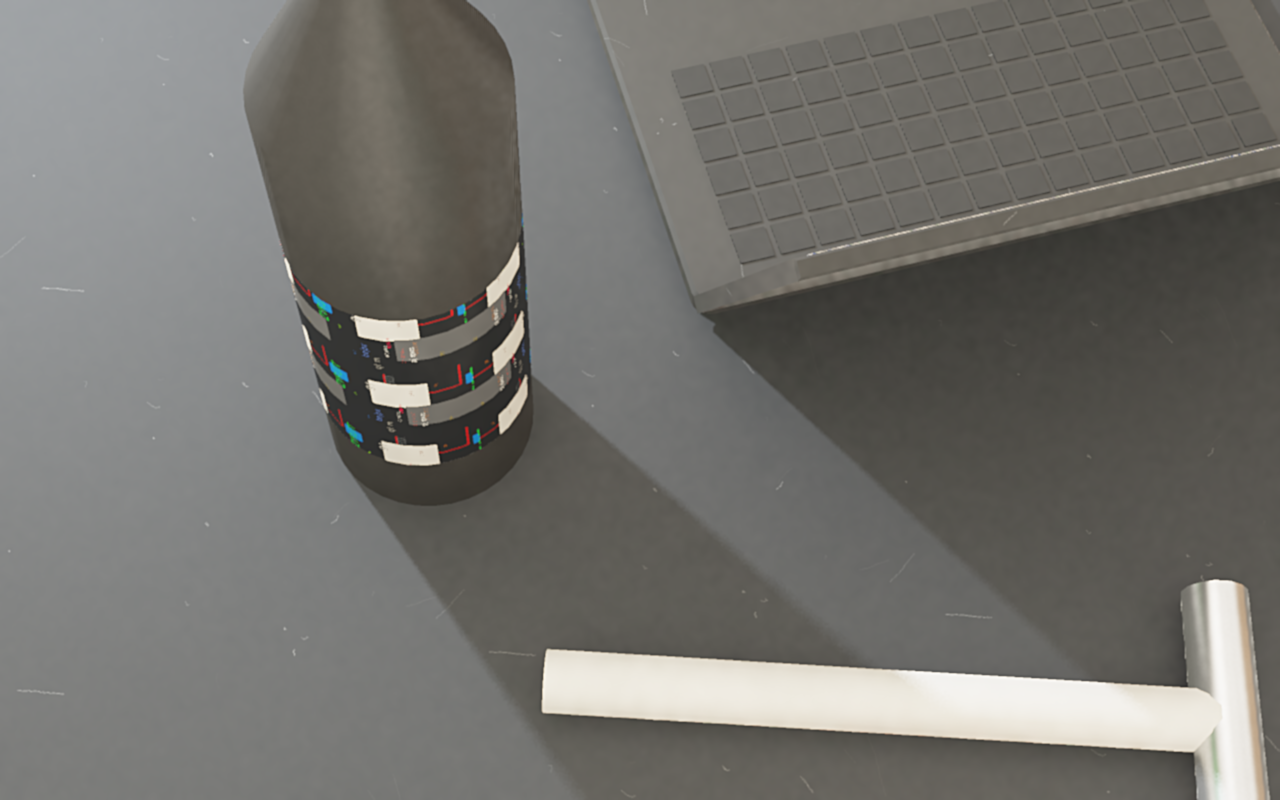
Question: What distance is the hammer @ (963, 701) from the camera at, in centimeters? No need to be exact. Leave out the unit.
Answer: 74

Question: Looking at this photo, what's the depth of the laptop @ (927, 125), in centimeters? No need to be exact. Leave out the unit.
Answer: 88

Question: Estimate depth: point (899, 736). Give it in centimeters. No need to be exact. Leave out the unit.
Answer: 75

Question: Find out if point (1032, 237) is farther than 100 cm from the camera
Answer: no

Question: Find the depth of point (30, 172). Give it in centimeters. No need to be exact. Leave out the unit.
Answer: 87

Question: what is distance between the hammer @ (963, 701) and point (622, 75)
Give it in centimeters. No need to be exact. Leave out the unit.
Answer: 34

